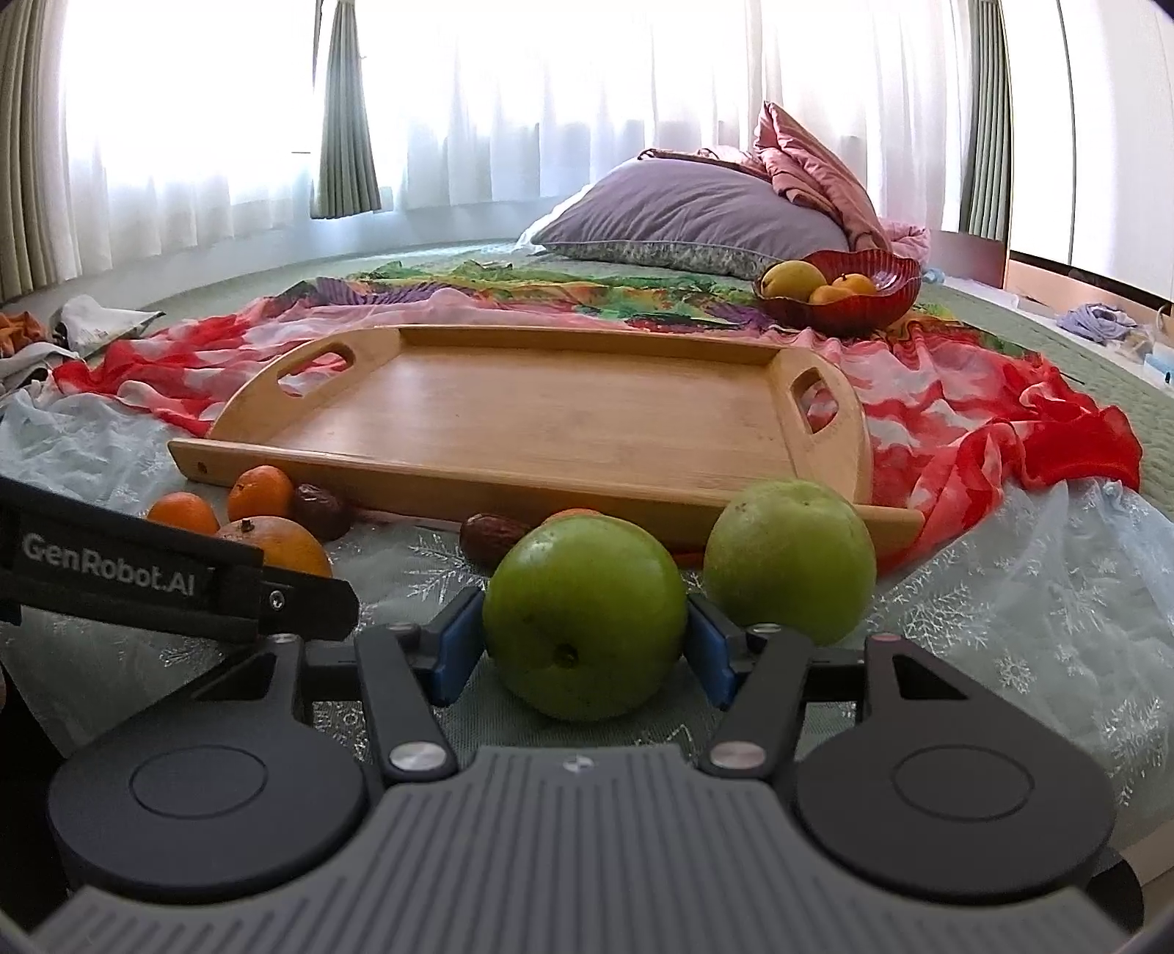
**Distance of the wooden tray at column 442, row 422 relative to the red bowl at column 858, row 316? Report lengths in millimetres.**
464 mm

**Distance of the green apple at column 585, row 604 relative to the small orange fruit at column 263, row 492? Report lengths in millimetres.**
176 mm

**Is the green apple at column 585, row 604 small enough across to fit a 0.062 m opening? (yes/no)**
Yes

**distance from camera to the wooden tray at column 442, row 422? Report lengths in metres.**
0.312 m

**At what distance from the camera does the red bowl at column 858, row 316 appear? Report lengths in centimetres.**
53.0 cm

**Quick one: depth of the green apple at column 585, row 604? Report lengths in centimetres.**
11.4 cm

